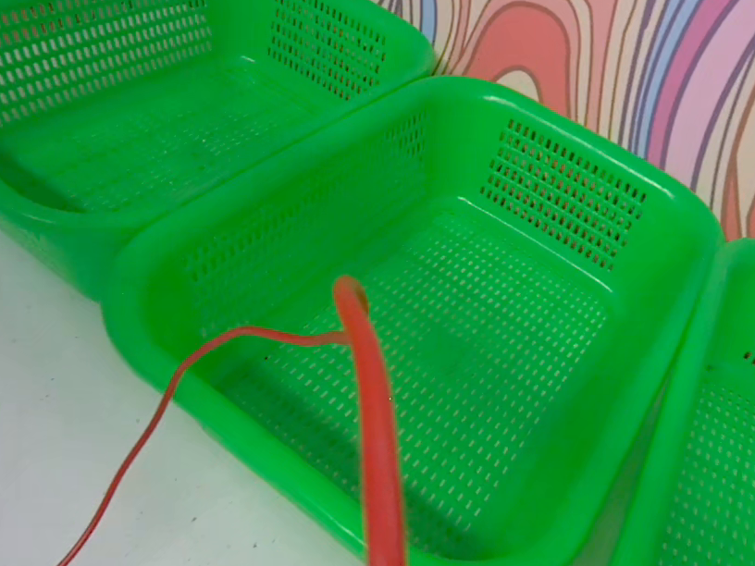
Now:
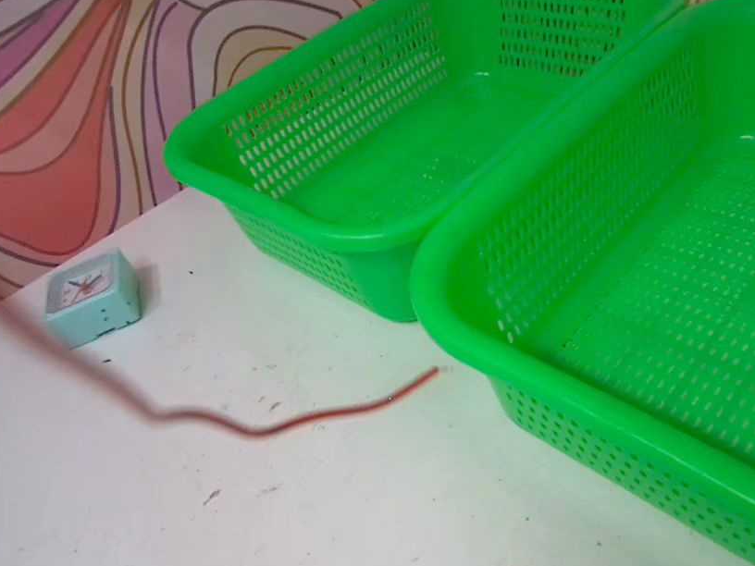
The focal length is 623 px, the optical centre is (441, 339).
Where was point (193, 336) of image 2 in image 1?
out of view
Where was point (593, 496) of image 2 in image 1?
[259, 502]
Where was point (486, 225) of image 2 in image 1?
[196, 240]
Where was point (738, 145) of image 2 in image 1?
[455, 203]
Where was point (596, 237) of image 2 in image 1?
[313, 262]
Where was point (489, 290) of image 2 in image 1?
[193, 300]
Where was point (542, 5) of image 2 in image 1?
[314, 16]
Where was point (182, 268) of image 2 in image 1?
out of view
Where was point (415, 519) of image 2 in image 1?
[78, 511]
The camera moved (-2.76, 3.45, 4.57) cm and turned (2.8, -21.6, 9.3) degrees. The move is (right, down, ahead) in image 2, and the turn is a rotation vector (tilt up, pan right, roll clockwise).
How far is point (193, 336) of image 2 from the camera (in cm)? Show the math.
In image 1: out of view, so can't triangulate
Estimated depth: about 45.5 cm
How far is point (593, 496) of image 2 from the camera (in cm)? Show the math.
In image 1: (259, 502)
Lens distortion: small, but non-square pixels can throw off triangulation
Estimated depth: about 31.1 cm
